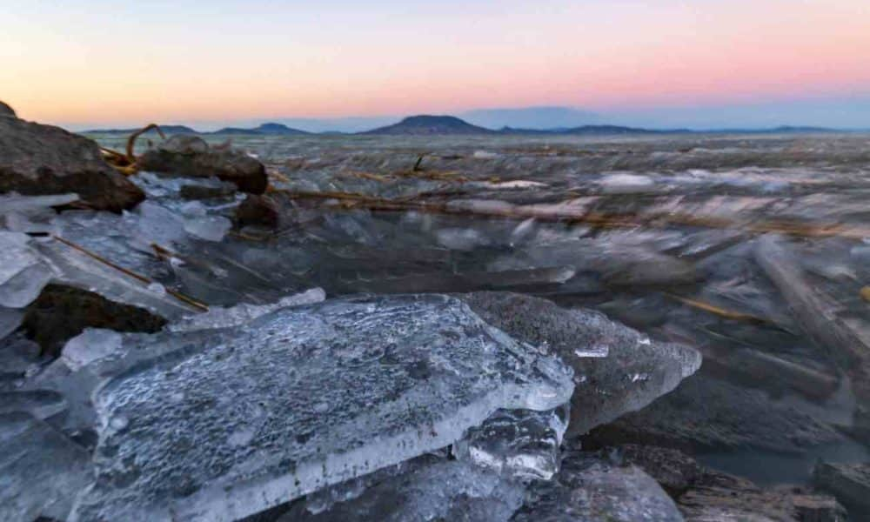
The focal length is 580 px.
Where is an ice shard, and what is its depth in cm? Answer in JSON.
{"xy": [244, 312], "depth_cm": 78.2}
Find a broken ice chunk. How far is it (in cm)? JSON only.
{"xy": [596, 375], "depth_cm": 68.7}
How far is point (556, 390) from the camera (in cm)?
58.8
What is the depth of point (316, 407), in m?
0.53
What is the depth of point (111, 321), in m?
0.72
